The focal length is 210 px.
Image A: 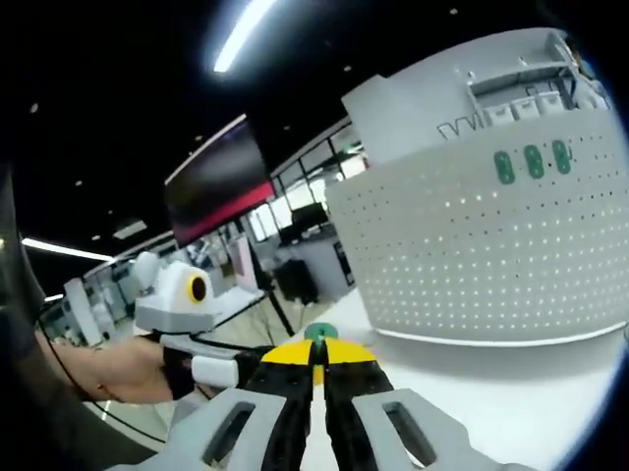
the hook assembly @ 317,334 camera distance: 12.5 centimetres
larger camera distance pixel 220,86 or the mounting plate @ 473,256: pixel 220,86
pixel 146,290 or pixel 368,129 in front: pixel 146,290
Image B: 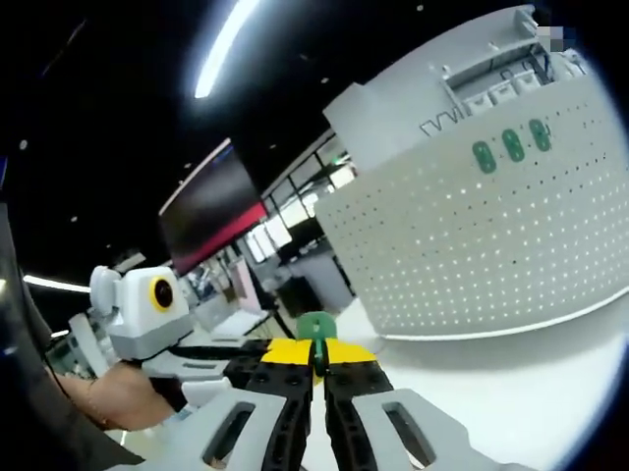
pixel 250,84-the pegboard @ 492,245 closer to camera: the pegboard @ 492,245
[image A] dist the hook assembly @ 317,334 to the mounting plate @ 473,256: 27.6 centimetres
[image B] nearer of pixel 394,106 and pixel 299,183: pixel 394,106
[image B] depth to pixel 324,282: 270.6 centimetres
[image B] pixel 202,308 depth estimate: 389.8 centimetres
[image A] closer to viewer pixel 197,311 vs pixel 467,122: pixel 197,311
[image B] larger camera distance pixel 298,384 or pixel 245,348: pixel 245,348
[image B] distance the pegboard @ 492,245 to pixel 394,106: 276.4 centimetres
